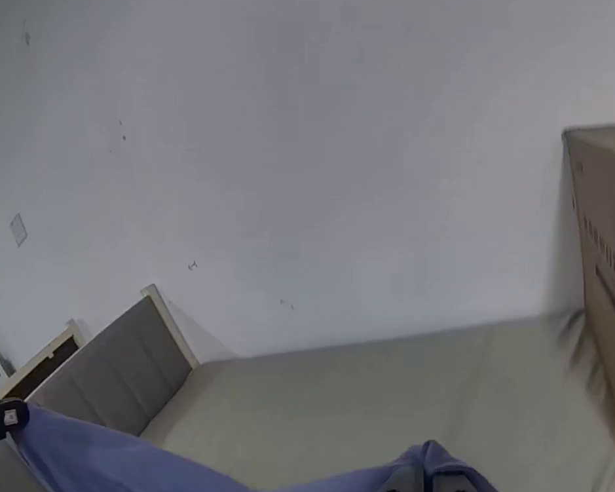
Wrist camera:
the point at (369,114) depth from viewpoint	0.938 metres
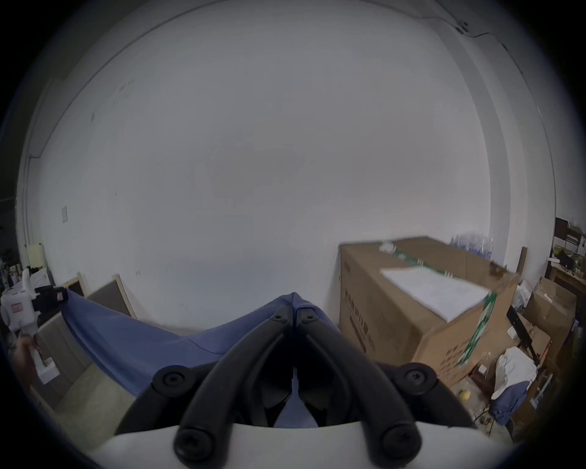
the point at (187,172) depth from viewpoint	0.732 metres
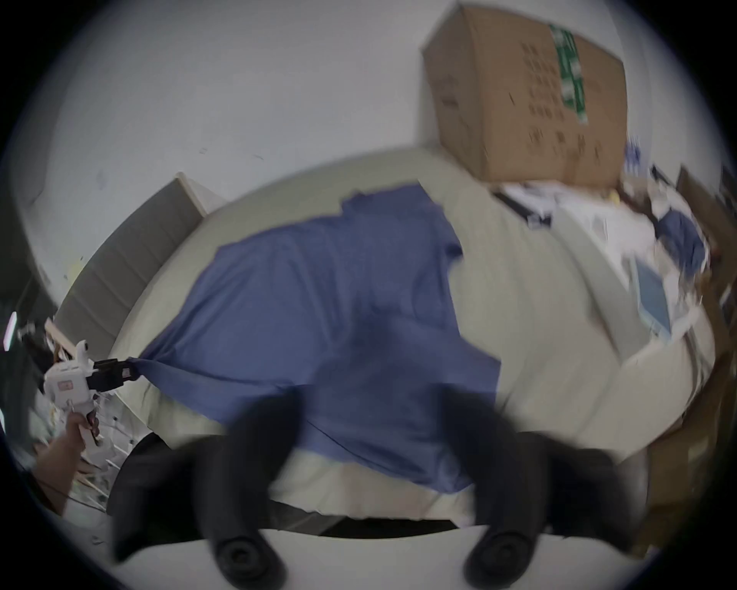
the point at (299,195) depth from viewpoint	0.692 metres
